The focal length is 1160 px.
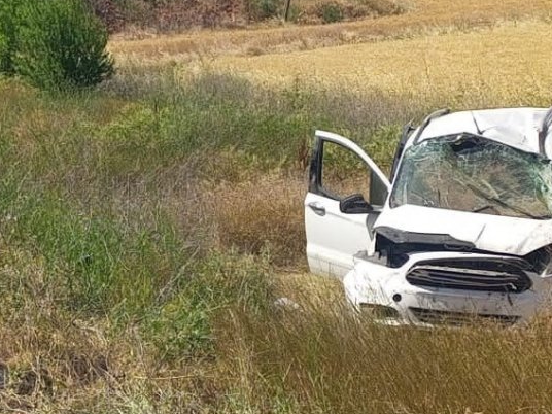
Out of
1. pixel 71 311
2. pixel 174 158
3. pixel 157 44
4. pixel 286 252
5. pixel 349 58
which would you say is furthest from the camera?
pixel 157 44

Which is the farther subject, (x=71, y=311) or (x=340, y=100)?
(x=340, y=100)

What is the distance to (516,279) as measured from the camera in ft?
25.2

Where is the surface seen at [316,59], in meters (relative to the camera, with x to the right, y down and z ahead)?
(1.40, -5.05, 39.81)

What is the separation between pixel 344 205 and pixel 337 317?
7.89ft

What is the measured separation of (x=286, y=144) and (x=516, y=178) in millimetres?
8028

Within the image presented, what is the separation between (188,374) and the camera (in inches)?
257

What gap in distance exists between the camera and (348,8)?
61.8 m

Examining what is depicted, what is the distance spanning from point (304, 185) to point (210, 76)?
12.1 metres

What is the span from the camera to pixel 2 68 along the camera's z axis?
25353 mm

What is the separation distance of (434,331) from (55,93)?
53.7ft

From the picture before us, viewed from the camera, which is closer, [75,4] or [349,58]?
[75,4]

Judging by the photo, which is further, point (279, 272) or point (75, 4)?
point (75, 4)

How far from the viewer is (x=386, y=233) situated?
838cm

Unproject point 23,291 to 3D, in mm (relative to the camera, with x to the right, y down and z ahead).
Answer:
(-1708, 576, 8031)

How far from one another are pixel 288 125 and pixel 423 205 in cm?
838

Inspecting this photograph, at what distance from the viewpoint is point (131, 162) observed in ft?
49.3

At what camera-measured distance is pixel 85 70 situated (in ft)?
74.9

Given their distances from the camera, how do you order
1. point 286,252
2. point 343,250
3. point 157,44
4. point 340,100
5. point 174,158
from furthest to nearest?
point 157,44, point 340,100, point 174,158, point 286,252, point 343,250

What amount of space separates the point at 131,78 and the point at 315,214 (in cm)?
1510

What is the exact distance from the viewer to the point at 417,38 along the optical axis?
157 feet

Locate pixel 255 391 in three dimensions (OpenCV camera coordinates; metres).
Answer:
(-0.10, 0.91, 5.78)

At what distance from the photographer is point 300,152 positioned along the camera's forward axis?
16.4 m
